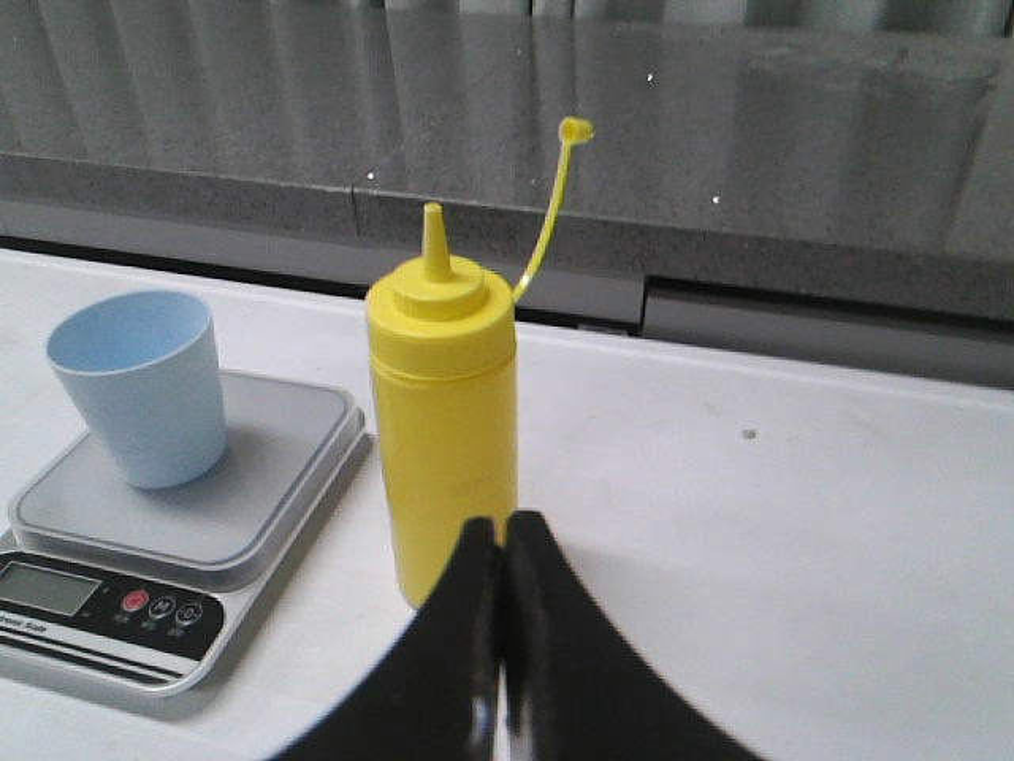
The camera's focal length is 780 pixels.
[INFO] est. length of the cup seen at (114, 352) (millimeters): 100
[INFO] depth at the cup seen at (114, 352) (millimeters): 399
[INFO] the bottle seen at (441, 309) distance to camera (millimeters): 303
